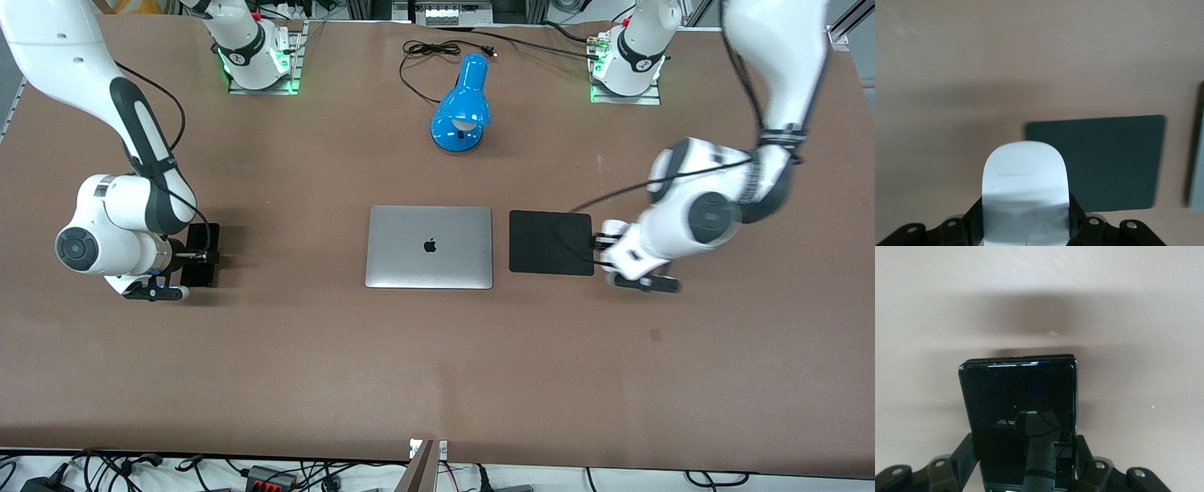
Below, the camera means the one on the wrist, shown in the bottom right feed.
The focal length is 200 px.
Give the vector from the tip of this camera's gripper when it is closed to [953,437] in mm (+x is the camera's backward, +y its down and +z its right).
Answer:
(-31, 7, -75)

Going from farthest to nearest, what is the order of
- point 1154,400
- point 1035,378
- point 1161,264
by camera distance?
point 1154,400, point 1161,264, point 1035,378

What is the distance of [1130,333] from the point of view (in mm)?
157

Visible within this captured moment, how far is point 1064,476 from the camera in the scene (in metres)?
0.14

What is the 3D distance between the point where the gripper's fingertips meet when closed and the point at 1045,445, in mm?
36

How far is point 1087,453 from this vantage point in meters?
0.12

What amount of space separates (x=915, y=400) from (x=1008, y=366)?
11.9 centimetres

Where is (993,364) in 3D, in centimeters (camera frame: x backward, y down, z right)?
(-11.6, -0.3, -2.8)

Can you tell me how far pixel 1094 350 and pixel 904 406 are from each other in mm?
178

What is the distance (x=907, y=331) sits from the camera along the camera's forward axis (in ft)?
0.51

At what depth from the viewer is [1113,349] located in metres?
0.16

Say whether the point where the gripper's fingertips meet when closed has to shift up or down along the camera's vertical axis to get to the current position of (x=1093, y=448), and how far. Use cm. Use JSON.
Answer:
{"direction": "down", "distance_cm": 2.0}

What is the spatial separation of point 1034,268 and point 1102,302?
5.5 cm

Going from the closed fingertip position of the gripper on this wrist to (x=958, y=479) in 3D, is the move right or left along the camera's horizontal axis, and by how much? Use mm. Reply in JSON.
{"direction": "left", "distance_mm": 36}

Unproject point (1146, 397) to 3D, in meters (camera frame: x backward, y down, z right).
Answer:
(-0.179, 0.026, 0.095)

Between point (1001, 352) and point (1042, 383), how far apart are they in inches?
2.36

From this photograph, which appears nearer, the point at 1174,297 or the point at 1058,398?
the point at 1058,398

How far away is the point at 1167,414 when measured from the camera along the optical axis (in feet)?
0.61

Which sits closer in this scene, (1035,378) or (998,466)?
(1035,378)

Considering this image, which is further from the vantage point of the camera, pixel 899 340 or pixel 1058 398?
pixel 899 340

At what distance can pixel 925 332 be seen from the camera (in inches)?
6.16

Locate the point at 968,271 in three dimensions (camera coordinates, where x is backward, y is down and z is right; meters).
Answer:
(-0.140, -0.070, -0.051)

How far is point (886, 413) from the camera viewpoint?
0.18 m

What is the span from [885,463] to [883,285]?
0.589ft

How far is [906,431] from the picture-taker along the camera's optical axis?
0.629 feet

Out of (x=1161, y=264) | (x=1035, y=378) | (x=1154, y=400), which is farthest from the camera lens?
(x=1154, y=400)
